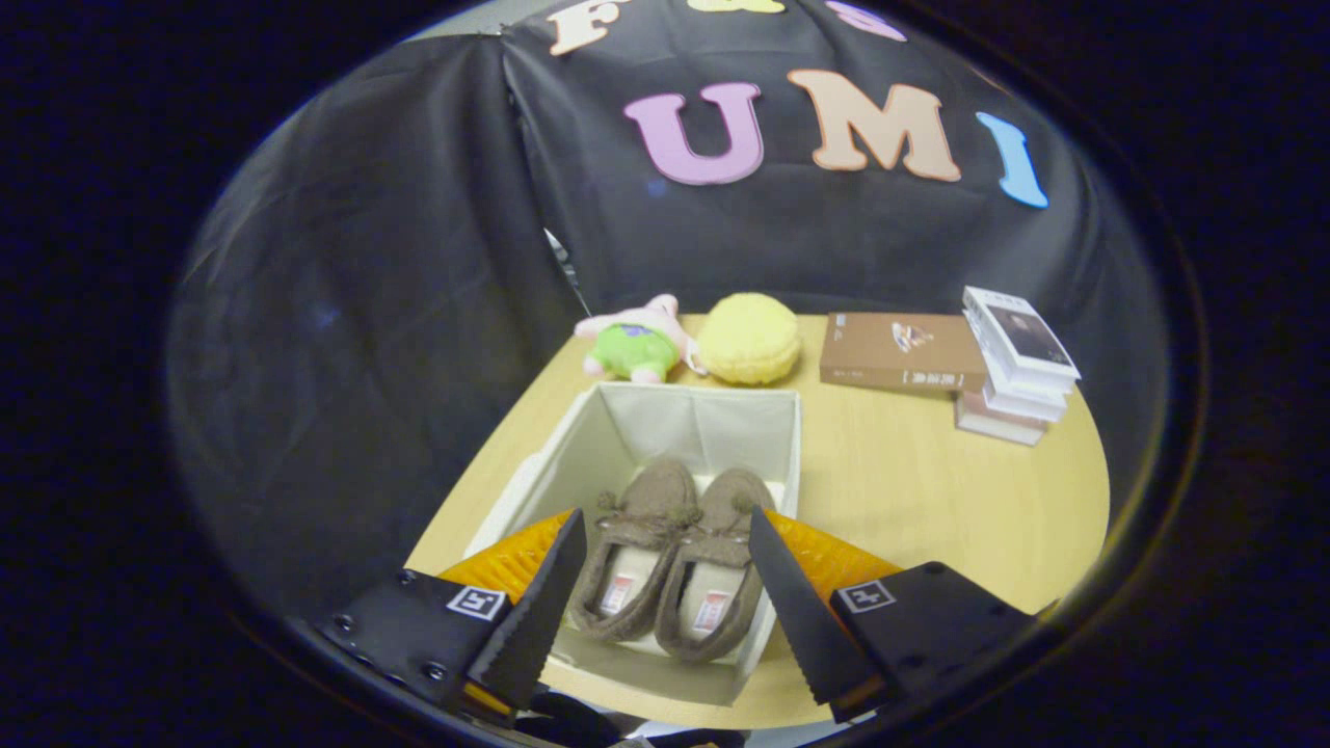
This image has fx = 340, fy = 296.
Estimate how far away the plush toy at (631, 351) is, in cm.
56.4
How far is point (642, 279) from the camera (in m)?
0.892
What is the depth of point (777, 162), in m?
0.555
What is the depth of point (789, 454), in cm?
31.0
